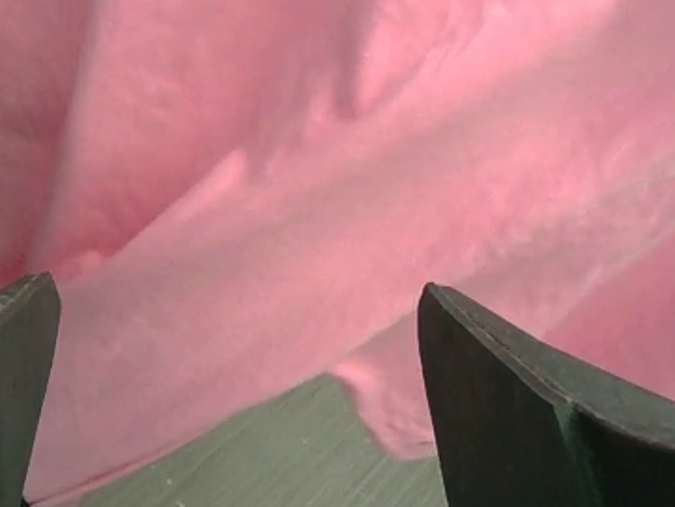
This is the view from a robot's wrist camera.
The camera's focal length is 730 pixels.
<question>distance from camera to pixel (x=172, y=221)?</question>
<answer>26.9cm</answer>
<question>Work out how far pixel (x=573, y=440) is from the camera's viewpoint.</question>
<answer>8.6cm</answer>
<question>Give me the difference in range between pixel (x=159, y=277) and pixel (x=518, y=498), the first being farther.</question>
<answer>17.9cm</answer>
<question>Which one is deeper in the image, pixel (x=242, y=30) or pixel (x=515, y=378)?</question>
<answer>pixel (x=242, y=30)</answer>
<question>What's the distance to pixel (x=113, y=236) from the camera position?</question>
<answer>28.9cm</answer>
